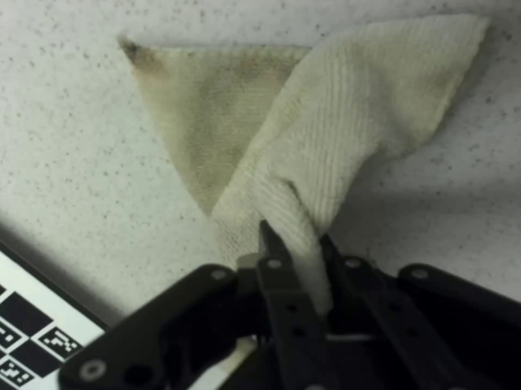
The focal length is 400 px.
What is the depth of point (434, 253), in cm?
20.4
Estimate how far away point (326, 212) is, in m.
0.15
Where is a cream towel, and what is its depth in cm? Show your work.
Position in the image: (327, 124)
Opposite edges: (304, 47), (322, 312)
Apparent span = √((322 − 304)² + (312 − 47)²) = 266 px
Physical span ≈ 10.2 cm
Depth = focal length × physical span ÷ apparent span = 400 × 10.2 ÷ 266 = 15.3 cm
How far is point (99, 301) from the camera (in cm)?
26.3
